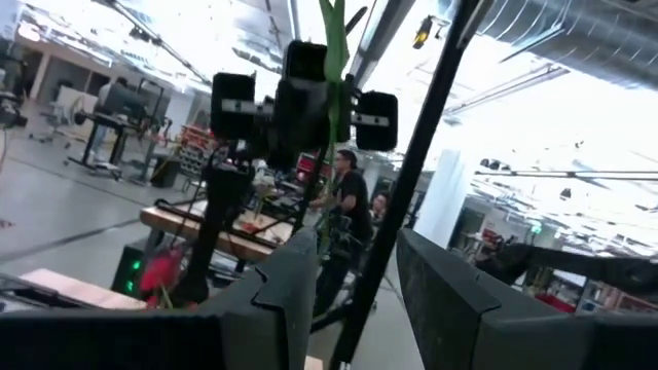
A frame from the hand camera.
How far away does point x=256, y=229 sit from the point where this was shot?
About 202.3 centimetres from the camera.
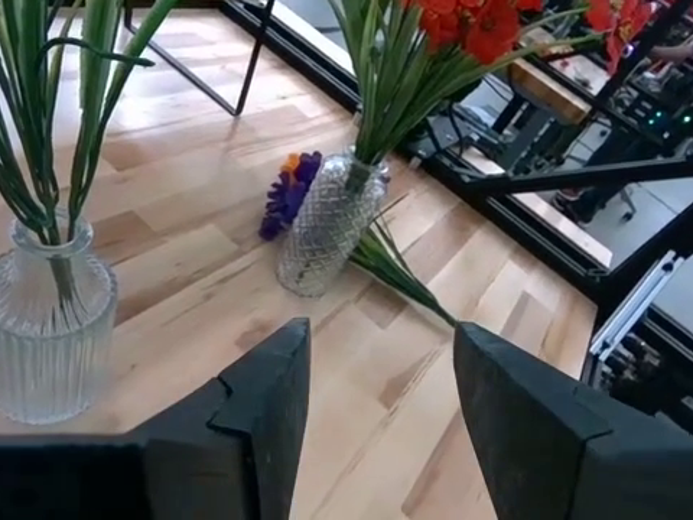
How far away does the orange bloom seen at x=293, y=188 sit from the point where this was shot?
About 43.1 centimetres from the camera.
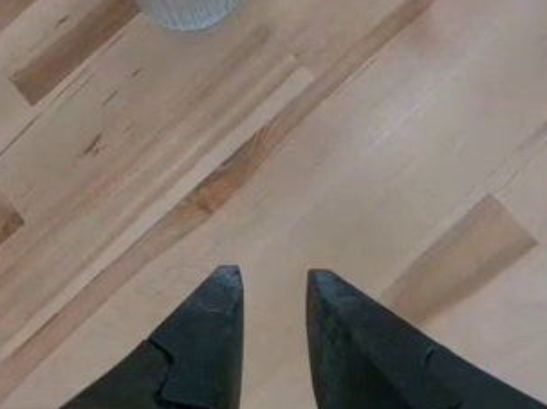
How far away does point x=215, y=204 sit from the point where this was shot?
About 27.6 centimetres from the camera.
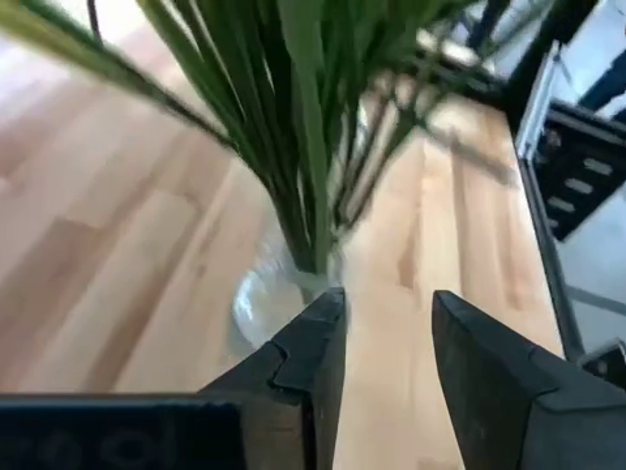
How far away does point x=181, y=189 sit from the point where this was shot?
About 35.3 centimetres from the camera.
